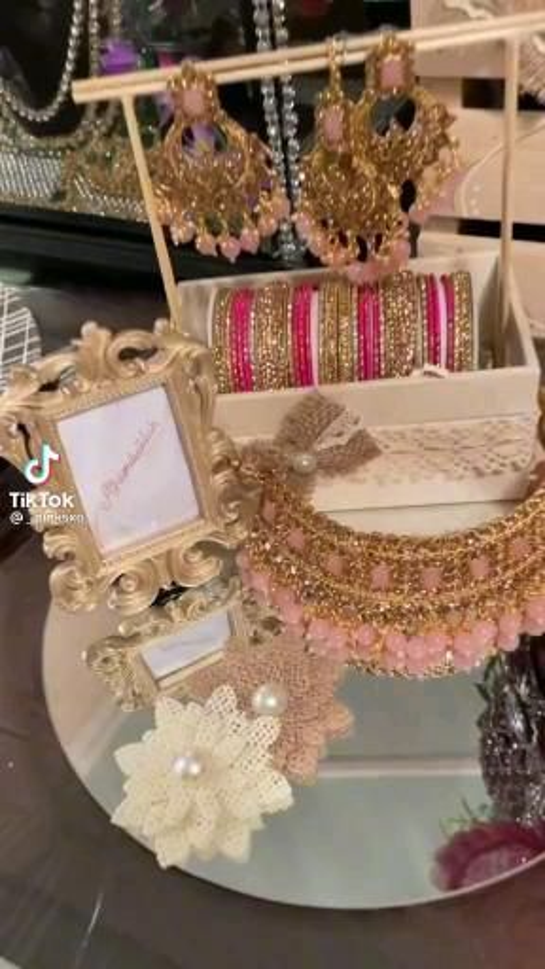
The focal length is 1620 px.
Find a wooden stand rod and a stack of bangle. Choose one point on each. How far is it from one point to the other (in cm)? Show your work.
Wooden stand rod: pixel (506, 186), depth ≈ 84.0 cm
Stack of bangle: pixel (341, 332), depth ≈ 87.4 cm
Gap across the image ≈ 11.1 cm
Depth gap = 87.4 − 84.0 = 3.4 cm
Straight-line distance = √(gap across the image² + depth gap²) = √(11.1² + 3.4²) = 11.6 cm
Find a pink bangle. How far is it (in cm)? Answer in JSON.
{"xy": [301, 335], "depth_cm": 87.8}
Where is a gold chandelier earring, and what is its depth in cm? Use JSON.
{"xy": [345, 193], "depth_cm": 81.2}
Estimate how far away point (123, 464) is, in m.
0.795
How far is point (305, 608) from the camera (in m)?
0.851
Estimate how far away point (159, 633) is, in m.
0.861
